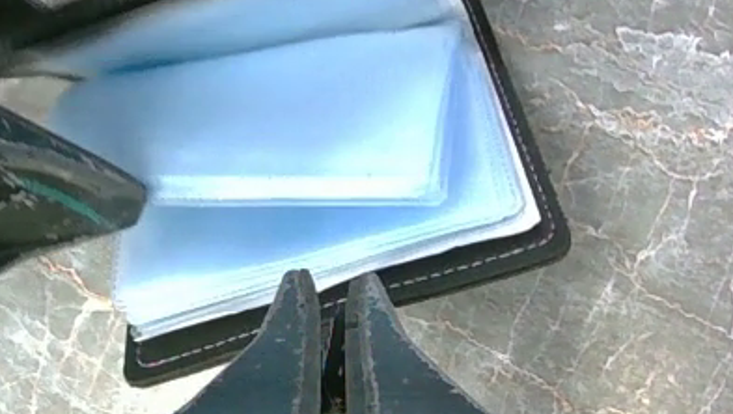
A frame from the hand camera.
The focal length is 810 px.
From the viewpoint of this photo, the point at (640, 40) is 0.207 m away.
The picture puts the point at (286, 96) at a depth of 0.181 m.
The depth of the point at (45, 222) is 0.163 m.
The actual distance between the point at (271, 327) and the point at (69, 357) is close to 0.149 m.
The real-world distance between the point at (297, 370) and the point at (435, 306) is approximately 0.122 m.
